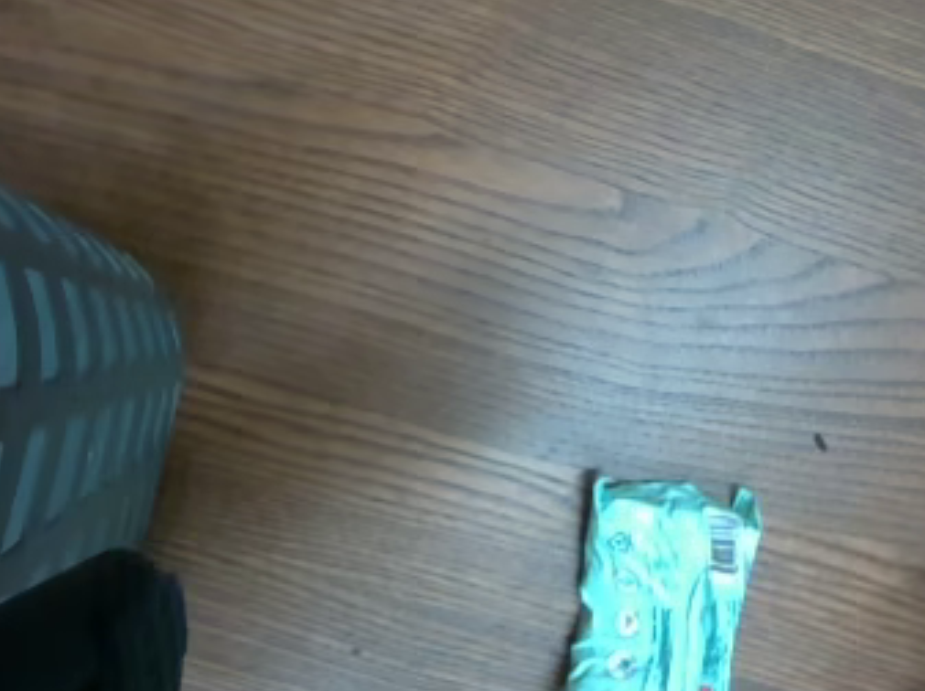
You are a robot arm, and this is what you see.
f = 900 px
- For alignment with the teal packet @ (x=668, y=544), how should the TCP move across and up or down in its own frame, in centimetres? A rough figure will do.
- Move the gripper 3 cm right and 19 cm down.
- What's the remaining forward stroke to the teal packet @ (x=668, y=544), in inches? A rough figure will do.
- Roughly 8 in.
